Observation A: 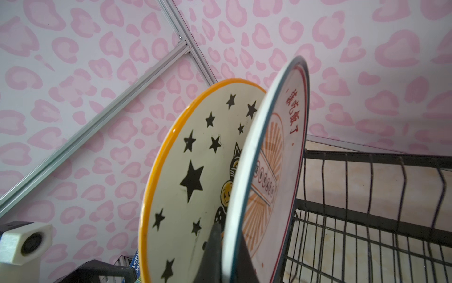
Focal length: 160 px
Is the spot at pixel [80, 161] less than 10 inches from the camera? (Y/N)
N
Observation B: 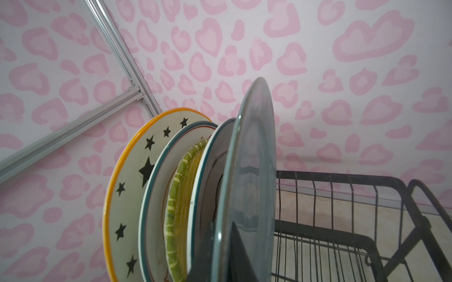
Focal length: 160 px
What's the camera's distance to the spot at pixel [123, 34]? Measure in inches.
18.8 inches
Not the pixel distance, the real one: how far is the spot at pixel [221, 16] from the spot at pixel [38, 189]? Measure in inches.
22.1 inches
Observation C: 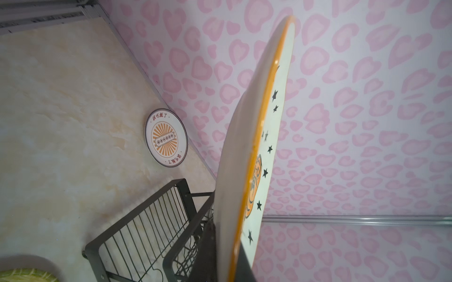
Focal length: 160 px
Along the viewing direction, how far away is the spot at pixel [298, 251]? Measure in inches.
32.8 inches
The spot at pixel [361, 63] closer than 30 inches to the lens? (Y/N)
Y
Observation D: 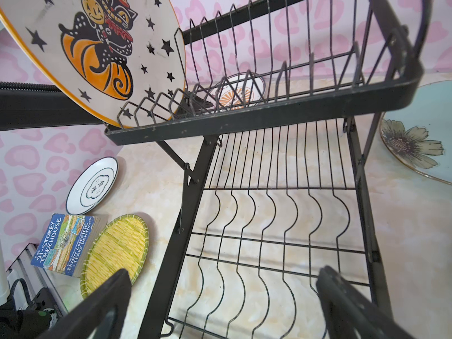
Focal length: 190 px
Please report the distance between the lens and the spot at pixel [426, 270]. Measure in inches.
9.4 inches
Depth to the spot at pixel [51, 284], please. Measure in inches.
18.2 inches
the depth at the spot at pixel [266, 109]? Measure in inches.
5.4 inches
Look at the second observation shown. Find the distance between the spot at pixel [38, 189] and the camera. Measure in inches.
14.5 inches
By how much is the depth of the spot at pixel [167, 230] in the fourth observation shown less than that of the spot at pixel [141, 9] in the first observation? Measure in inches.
3.6 inches
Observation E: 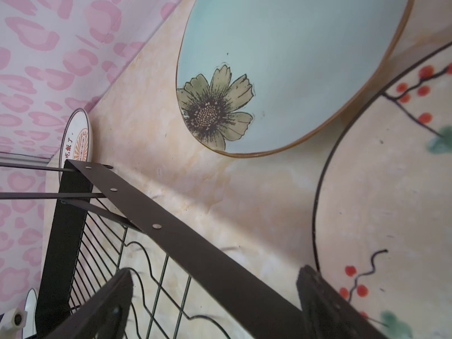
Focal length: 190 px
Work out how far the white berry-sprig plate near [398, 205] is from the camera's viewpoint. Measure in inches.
4.6 inches
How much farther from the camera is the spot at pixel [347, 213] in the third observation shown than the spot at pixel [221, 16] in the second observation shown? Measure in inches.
18.5 inches
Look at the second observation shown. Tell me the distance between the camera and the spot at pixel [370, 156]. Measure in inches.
14.9 inches
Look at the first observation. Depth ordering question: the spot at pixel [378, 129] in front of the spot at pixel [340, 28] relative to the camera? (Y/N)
N
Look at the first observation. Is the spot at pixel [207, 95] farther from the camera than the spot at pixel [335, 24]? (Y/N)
N
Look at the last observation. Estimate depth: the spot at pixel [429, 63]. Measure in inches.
4.3 inches
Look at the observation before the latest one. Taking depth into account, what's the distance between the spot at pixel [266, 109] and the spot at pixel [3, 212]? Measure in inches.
31.2 inches
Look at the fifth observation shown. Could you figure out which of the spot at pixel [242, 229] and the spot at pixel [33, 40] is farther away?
The spot at pixel [33, 40]
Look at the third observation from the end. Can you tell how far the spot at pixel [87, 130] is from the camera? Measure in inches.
14.7 inches
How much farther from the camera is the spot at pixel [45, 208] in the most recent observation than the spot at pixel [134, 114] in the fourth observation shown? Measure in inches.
15.2 inches
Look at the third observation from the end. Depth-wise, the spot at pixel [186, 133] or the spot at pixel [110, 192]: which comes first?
The spot at pixel [110, 192]
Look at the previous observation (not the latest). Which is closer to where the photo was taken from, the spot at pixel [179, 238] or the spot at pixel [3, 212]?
The spot at pixel [179, 238]
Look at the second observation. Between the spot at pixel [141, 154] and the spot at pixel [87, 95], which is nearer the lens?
The spot at pixel [141, 154]
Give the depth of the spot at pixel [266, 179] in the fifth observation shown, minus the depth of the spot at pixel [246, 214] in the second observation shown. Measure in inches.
1.7 inches
